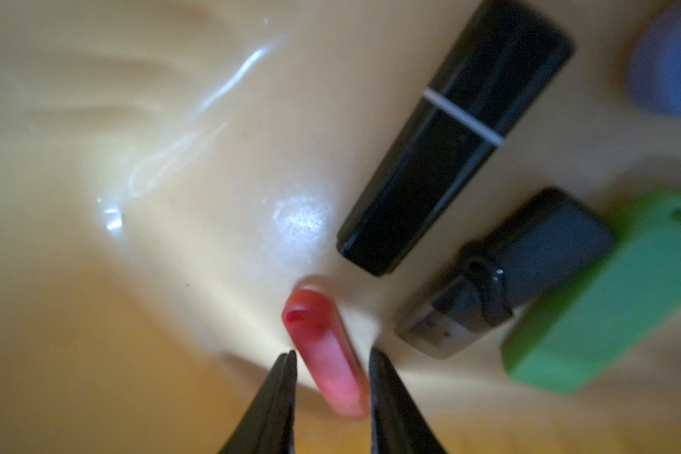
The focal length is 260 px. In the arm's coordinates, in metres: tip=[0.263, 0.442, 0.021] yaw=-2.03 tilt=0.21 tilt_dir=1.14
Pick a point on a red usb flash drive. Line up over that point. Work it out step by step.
Red usb flash drive: pixel (325, 355)
Spot straight below the gripper: (334, 372)
Offset right in the picture ≈ -0.003 m
Offset up in the picture ≈ 0.013 m
Picture right, in the arm's axes = (cos(yaw), sin(yaw)) = (cos(-2.03), sin(-2.03)) = (-0.443, -0.896)
Picture up, in the arm's axes = (-sin(yaw), cos(yaw)) = (0.896, -0.443)
Move = offset right × picture right + offset up × picture up = -0.003 × (-0.443, -0.896) + 0.013 × (0.896, -0.443) = (0.013, -0.003) m
Goal = tip + move = (0.263, 0.442) + (0.013, -0.003) = (0.276, 0.439) m
Distance to move = √(0.013² + (-0.003)²) = 0.013 m
Lined up before the move (within 0.02 m)? 0.013 < 0.02, so yes
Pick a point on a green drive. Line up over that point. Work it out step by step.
Green drive: pixel (591, 315)
Spot straight below the gripper: (334, 372)
Offset right in the picture ≈ 0.063 m
Offset up in the picture ≈ 0.041 m
Picture right, in the arm's axes = (cos(yaw), sin(yaw)) = (cos(-2.03), sin(-2.03)) = (-0.443, -0.896)
Picture up, in the arm's axes = (-sin(yaw), cos(yaw)) = (0.896, -0.443)
Move = offset right × picture right + offset up × picture up = 0.063 × (-0.443, -0.896) + 0.041 × (0.896, -0.443) = (0.009, -0.075) m
Goal = tip + move = (0.263, 0.442) + (0.009, -0.075) = (0.272, 0.367) m
Distance to move = √(0.009² + (-0.075)²) = 0.076 m
Lined up before the move (within 0.02 m)? 0.076 ≥ 0.02, so no
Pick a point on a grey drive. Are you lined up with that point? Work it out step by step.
Grey drive: pixel (503, 277)
Spot straight below the gripper: (334, 372)
Offset right in the picture ≈ 0.041 m
Offset up in the picture ≈ 0.048 m
Picture right, in the arm's axes = (cos(yaw), sin(yaw)) = (cos(-2.03), sin(-2.03)) = (-0.443, -0.896)
Picture up, in the arm's axes = (-sin(yaw), cos(yaw)) = (0.896, -0.443)
Move = offset right × picture right + offset up × picture up = 0.041 × (-0.443, -0.896) + 0.048 × (0.896, -0.443) = (0.025, -0.058) m
Goal = tip + move = (0.263, 0.442) + (0.025, -0.058) = (0.288, 0.384) m
Distance to move = √(0.025² + (-0.058)²) = 0.063 m
Lined up (within 0.02 m)? 0.063 ≥ 0.02, so no
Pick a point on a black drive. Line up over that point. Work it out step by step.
Black drive: pixel (445, 157)
Spot straight below the gripper: (334, 372)
Offset right in the picture ≈ 0.022 m
Offset up in the picture ≈ 0.075 m
Picture right, in the arm's axes = (cos(yaw), sin(yaw)) = (cos(-2.03), sin(-2.03)) = (-0.443, -0.896)
Picture up, in the arm's axes = (-sin(yaw), cos(yaw)) = (0.896, -0.443)
Move = offset right × picture right + offset up × picture up = 0.022 × (-0.443, -0.896) + 0.075 × (0.896, -0.443) = (0.057, -0.053) m
Goal = tip + move = (0.263, 0.442) + (0.057, -0.053) = (0.320, 0.389) m
Distance to move = √(0.057² + (-0.053)²) = 0.078 m
Lined up before the move (within 0.02 m)? 0.078 ≥ 0.02, so no
